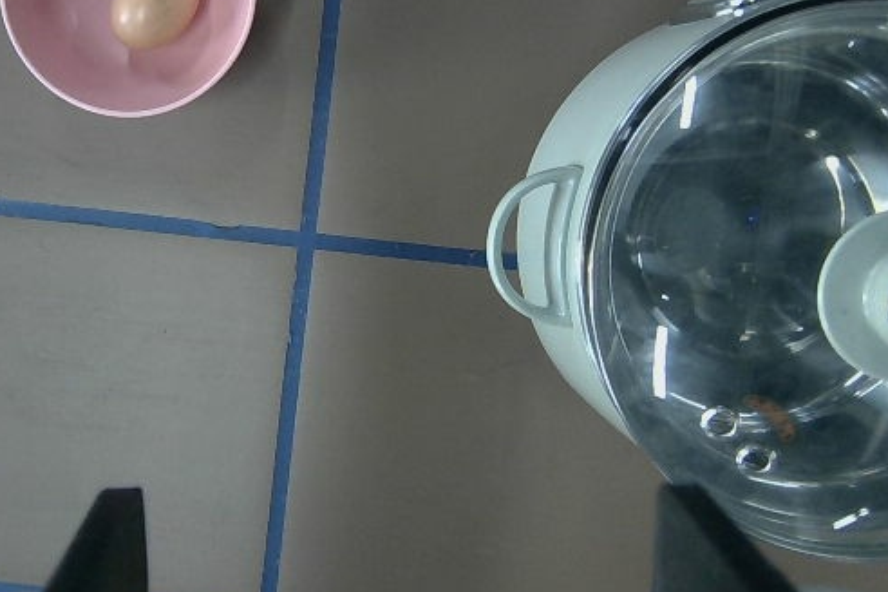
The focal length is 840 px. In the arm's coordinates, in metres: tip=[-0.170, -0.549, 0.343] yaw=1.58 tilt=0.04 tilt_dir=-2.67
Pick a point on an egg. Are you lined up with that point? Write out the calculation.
Egg: pixel (154, 0)
Spot straight below the gripper: (362, 263)
Gap right in the image ≈ -0.113 m
Gap up in the image ≈ 0.150 m
Image right, in the arm's axes = (cos(yaw), sin(yaw)) = (cos(1.58), sin(1.58)) = (-0.009, 1.000)
Image up, in the arm's axes = (-sin(yaw), cos(yaw)) = (-1.000, -0.009)
Move = gap right * image right + gap up * image up = -0.113 * (-0.009, 1.000) + 0.150 * (-1.000, -0.009) = (-0.149, -0.114) m
Target = tip + move = (-0.170, -0.549) + (-0.149, -0.114) = (-0.319, -0.663) m
Length of the move = sqrt((-0.149)^2 + (-0.114)^2) = 0.188 m
Lined up (within 0.02 m)? 0.188 >= 0.02, so no
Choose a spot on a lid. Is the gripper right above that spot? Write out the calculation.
Lid: pixel (760, 276)
Spot straight below the gripper: (362, 263)
Gap right in the image ≈ 0.211 m
Gap up in the image ≈ -0.001 m
Image right, in the arm's axes = (cos(yaw), sin(yaw)) = (cos(1.58), sin(1.58)) = (-0.009, 1.000)
Image up, in the arm's axes = (-sin(yaw), cos(yaw)) = (-1.000, -0.009)
Move = gap right * image right + gap up * image up = 0.211 * (-0.009, 1.000) + (-0.001) * (-1.000, -0.009) = (-0.001, 0.211) m
Target = tip + move = (-0.170, -0.549) + (-0.001, 0.211) = (-0.171, -0.338) m
Length of the move = sqrt((-0.001)^2 + 0.211^2) = 0.211 m
Lined up (within 0.02 m)? 0.211 >= 0.02, so no
